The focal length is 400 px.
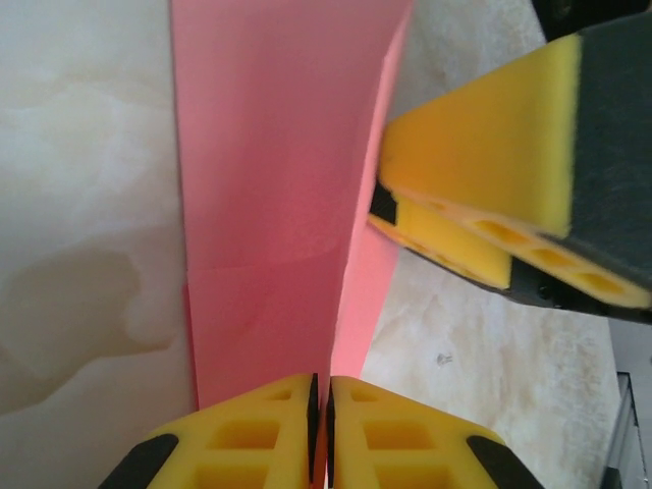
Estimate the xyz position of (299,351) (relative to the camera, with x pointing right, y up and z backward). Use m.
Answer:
(-0.006, -0.030, -0.116)

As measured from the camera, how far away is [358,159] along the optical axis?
0.145m

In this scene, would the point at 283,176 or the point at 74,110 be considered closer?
the point at 74,110

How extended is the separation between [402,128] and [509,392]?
218 mm

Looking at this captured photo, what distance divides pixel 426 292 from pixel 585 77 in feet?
0.425

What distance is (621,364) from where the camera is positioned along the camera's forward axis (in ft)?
1.828

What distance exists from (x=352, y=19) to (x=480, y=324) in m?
0.169

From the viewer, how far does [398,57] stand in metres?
0.190

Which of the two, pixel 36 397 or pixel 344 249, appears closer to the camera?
pixel 36 397

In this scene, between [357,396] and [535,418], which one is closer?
[357,396]

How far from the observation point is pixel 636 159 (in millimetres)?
66

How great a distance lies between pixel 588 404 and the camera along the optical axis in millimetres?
386

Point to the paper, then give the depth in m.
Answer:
[270,173], 0.122 m

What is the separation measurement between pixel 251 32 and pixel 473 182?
8.8cm

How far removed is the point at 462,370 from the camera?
7.99 inches

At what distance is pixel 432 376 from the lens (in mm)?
181

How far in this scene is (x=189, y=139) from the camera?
0.105m

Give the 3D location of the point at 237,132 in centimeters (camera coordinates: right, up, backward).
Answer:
(-2.4, 3.3, -11.6)
